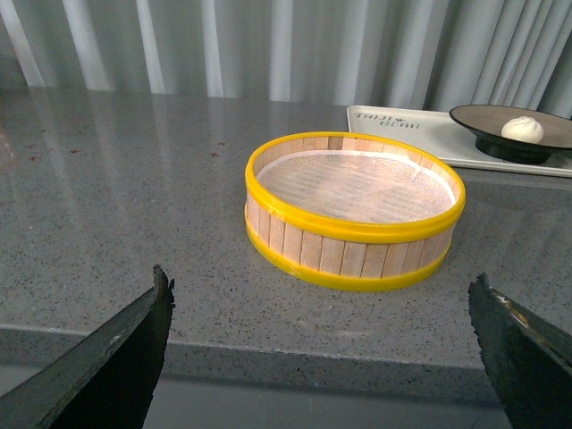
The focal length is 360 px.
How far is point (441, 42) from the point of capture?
2.431ft

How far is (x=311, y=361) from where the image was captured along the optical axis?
0.822ft

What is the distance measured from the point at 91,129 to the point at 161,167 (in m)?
0.216

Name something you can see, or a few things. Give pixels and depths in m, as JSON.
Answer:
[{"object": "yellow-rimmed steamer basket", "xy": [355, 210], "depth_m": 0.365}]

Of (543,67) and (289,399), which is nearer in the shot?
(289,399)

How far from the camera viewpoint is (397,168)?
43.2 centimetres

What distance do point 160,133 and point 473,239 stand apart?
0.500 metres

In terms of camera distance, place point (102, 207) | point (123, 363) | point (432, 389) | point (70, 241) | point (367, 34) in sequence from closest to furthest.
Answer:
point (123, 363) → point (432, 389) → point (70, 241) → point (102, 207) → point (367, 34)

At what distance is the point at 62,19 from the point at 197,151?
1.763 ft

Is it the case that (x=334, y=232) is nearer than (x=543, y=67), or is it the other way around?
(x=334, y=232)

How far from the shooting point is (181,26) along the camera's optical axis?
0.756m

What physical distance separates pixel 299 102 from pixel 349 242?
61.3cm

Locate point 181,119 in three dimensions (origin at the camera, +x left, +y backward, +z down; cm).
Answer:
(19.8, -67.8, -19.2)

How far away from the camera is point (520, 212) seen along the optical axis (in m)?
0.435

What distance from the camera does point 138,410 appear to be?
0.081m

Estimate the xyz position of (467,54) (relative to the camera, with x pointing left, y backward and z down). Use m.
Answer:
(-0.373, -0.724, -0.340)

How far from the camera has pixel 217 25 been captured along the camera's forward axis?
722 mm

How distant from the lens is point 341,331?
26.6cm
